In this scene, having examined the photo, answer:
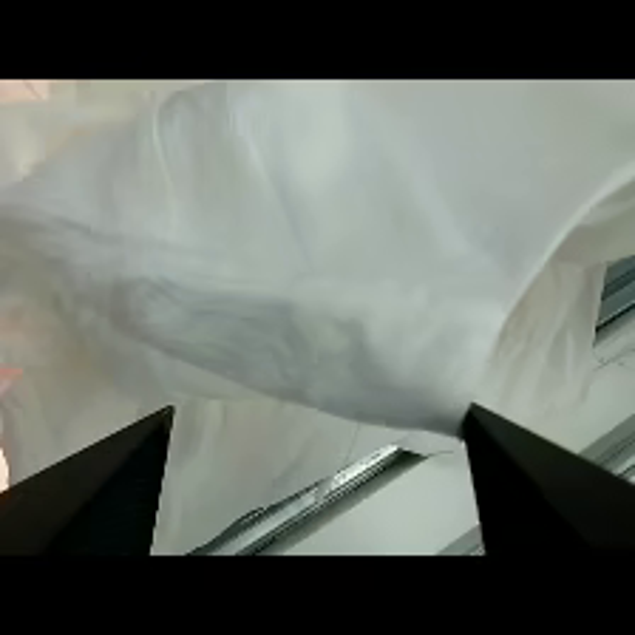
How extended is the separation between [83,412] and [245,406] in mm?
84

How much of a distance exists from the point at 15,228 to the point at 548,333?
302mm

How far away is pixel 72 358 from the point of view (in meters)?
0.341

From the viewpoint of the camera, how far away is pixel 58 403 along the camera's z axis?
33.5 cm

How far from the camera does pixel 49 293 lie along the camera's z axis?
12.85 inches

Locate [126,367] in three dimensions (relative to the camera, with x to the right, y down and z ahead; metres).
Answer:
(-0.085, 0.019, 0.342)

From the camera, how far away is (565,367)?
421mm

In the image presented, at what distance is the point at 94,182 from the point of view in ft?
1.032

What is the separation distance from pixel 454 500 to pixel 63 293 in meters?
0.266

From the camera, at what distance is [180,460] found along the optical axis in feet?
1.191

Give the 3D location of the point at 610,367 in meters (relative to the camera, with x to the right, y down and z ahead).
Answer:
(0.208, 0.026, 0.450)

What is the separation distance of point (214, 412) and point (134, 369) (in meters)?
0.050

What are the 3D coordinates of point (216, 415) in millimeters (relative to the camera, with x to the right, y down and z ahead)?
(-43, 47, 367)

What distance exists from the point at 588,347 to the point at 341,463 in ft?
0.565

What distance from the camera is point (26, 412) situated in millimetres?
335

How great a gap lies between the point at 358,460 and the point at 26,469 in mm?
179

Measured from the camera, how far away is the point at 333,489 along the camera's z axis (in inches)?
15.94

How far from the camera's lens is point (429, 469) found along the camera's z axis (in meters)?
0.421
